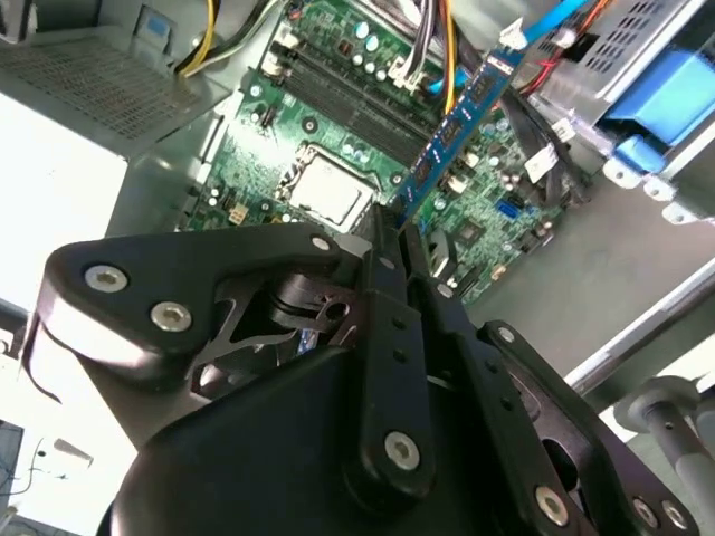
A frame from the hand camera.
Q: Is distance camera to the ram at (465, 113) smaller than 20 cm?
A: Yes
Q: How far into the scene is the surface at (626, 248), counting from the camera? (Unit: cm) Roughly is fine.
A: Roughly 27 cm from the viewpoint.
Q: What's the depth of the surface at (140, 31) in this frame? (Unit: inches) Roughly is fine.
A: 12 in from the camera.
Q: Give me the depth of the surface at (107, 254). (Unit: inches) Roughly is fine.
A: Somewhere near 3 in.
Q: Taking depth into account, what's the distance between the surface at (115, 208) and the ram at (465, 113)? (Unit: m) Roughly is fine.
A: Looks like 0.16 m.
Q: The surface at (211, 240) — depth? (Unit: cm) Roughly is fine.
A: 10 cm.
